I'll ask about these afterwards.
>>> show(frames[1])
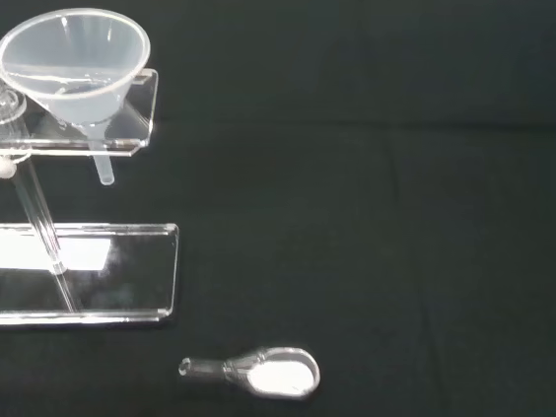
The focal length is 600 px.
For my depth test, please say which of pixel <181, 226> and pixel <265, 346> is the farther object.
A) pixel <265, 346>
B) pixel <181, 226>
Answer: B
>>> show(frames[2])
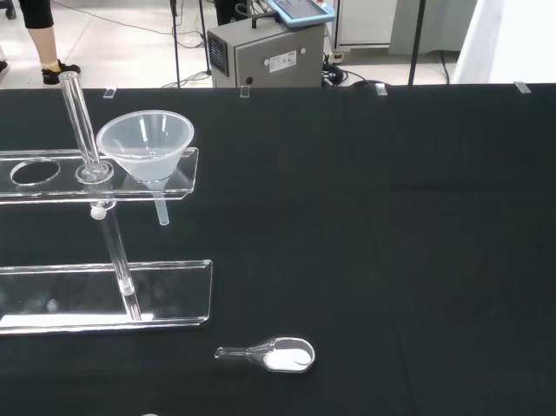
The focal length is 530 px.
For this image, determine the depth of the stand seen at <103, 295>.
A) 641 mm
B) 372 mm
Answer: A
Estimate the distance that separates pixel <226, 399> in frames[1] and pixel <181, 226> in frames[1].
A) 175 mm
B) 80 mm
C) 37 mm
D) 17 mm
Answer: A
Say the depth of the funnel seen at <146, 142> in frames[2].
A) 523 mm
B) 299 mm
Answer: A
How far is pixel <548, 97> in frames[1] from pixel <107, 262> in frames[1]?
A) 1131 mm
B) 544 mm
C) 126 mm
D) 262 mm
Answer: B
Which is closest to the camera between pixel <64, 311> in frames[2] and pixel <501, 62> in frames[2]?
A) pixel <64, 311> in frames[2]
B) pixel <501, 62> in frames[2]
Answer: A
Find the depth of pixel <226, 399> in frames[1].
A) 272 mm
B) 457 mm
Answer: B
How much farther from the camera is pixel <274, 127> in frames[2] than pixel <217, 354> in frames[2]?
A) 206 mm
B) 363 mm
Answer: B
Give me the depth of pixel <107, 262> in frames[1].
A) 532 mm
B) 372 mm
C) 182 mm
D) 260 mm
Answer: A
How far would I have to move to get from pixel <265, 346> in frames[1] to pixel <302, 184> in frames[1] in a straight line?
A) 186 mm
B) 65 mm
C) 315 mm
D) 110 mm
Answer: A
